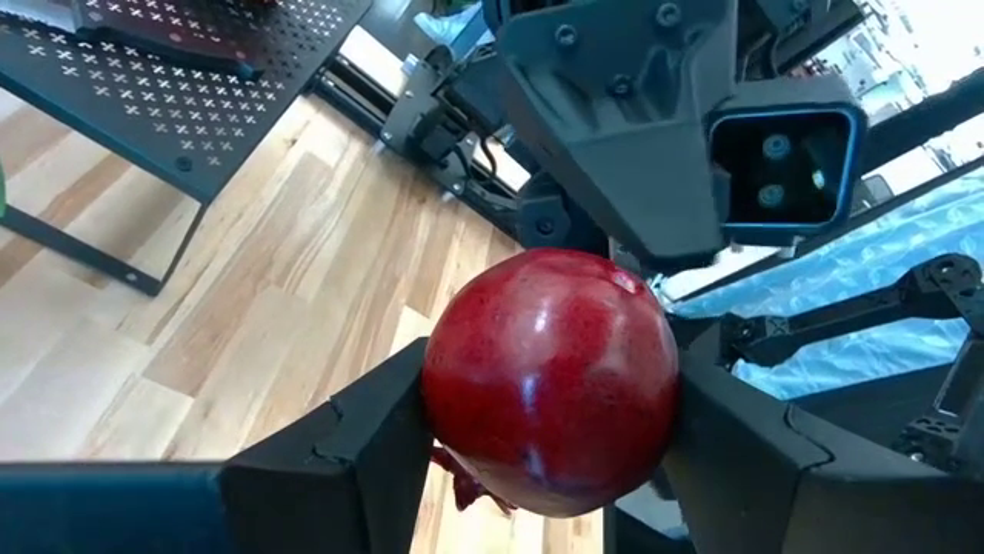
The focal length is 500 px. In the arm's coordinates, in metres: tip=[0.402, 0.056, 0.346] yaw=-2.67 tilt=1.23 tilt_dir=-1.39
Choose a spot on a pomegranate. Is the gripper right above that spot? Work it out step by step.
Pomegranate: at (549, 379)
Spot straight below the gripper: (541, 368)
Offset right in the image ~ -0.018 m
Offset up in the image ~ -0.020 m
Image right, in the arm's axes = (cos(yaw), sin(yaw)) = (cos(-2.67), sin(-2.67)) = (-0.891, -0.454)
Image up, in the arm's axes = (-sin(yaw), cos(yaw)) = (0.454, -0.891)
Move = offset right * image right + offset up * image up = -0.018 * (-0.891, -0.454) + (-0.020) * (0.454, -0.891) = (0.007, 0.026) m
Goal = tip + move = (0.402, 0.056) + (0.007, 0.026) = (0.409, 0.082) m
Length of the move = sqrt(0.007**2 + 0.026**2) = 0.027 m
Lined up (within 0.02 m)? 0.027 >= 0.02, so no
